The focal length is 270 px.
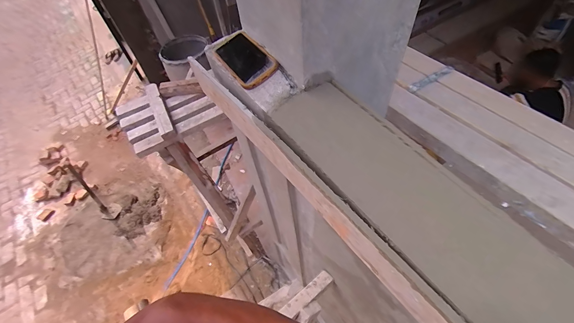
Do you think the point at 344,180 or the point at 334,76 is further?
the point at 334,76

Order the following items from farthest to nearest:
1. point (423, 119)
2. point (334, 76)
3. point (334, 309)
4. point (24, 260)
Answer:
point (24, 260) > point (334, 309) > point (423, 119) > point (334, 76)

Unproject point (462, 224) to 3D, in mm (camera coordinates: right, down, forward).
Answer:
(213, 77, 333)

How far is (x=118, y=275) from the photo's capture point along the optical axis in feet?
6.812

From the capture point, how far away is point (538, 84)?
1972 millimetres

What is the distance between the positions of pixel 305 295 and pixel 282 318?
1.690 feet

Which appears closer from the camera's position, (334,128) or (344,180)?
(344,180)

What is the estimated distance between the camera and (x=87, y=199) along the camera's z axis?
231.4 cm

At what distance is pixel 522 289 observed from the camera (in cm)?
29.0

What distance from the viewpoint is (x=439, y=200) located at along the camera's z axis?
1.166 feet

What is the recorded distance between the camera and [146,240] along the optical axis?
7.120ft

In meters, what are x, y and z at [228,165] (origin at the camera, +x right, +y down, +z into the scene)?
(-0.521, 0.037, 2.417)

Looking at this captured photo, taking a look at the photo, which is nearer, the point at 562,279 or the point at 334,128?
the point at 562,279

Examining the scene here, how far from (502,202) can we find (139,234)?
7.829ft

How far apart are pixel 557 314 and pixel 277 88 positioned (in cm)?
46.0

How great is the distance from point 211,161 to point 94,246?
112.2 cm

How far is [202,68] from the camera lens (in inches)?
21.38

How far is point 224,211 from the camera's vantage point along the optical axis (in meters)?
1.439

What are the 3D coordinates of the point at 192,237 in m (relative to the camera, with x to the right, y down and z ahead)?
(-0.761, 0.608, 2.200)

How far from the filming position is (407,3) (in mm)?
469

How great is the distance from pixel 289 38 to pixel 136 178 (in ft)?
8.310

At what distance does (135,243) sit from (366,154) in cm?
224.2

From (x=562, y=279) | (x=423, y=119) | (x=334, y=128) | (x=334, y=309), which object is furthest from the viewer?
(x=334, y=309)
